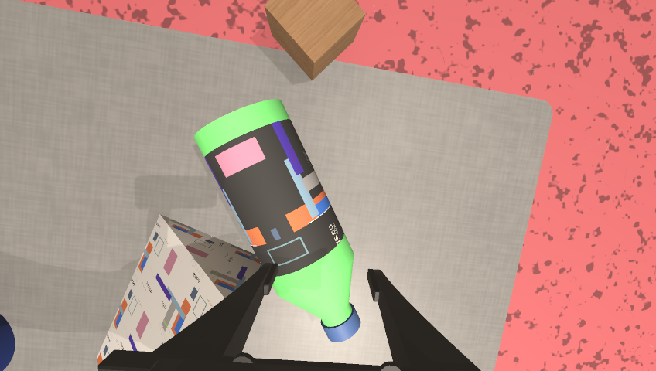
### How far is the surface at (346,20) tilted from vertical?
90 deg

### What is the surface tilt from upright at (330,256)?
58 deg

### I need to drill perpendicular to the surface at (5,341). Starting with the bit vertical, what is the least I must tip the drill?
90 deg

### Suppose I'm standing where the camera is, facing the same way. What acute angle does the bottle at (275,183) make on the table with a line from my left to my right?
65 deg

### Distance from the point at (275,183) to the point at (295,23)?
10.8cm

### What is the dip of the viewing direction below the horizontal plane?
82 deg

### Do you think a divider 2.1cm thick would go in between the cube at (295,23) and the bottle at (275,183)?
Yes

